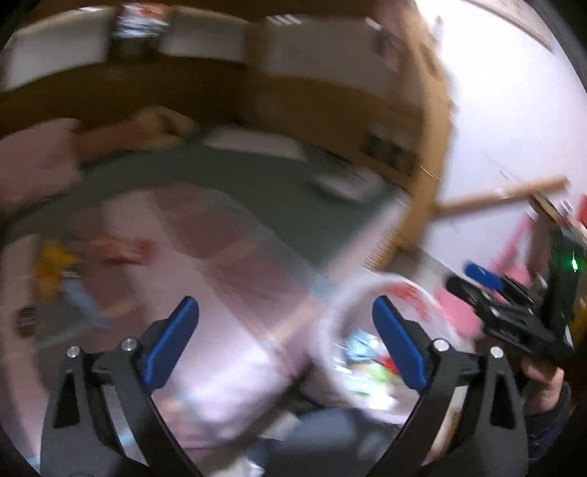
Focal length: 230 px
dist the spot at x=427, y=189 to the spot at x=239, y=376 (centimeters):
75
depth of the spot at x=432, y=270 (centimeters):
121
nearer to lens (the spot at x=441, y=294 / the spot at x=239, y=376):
spot at x=239, y=376
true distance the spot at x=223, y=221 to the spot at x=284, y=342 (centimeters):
34
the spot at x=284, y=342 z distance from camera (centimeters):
33
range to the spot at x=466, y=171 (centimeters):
89
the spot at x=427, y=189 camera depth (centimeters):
63
